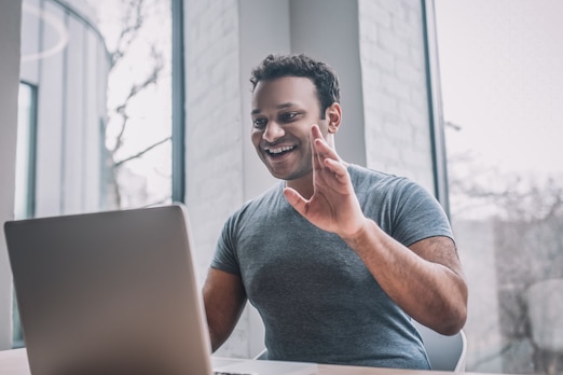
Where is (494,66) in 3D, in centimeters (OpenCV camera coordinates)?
(75, -43, 204)

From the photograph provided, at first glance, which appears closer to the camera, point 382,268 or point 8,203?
point 382,268

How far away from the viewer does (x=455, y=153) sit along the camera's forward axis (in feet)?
7.06

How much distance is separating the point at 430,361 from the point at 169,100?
1586 millimetres

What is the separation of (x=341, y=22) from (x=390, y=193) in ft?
3.38

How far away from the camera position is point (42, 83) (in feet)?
7.22

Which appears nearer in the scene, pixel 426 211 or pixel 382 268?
pixel 382 268

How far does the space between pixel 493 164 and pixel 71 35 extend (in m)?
1.69

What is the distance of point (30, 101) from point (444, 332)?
1706 millimetres

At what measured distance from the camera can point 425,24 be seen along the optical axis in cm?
228

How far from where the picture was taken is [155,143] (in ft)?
7.95

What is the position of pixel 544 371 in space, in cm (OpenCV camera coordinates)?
(83, 58, 185)

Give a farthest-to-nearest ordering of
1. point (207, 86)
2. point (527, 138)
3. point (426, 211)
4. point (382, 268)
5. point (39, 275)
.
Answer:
point (207, 86) → point (527, 138) → point (426, 211) → point (382, 268) → point (39, 275)

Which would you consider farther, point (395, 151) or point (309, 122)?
point (395, 151)

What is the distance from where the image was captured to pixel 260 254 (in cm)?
149

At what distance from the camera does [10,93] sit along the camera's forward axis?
1634 millimetres

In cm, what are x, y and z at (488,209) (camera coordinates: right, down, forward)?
(71, 8, 202)

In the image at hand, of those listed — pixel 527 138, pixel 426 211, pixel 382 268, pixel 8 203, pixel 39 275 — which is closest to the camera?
pixel 39 275

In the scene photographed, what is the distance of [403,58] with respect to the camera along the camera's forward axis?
89.0 inches

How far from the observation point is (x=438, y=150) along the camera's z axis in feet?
7.28

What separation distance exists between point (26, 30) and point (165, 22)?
0.58m

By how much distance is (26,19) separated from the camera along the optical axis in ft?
6.92

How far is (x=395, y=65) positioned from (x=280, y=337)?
126 cm
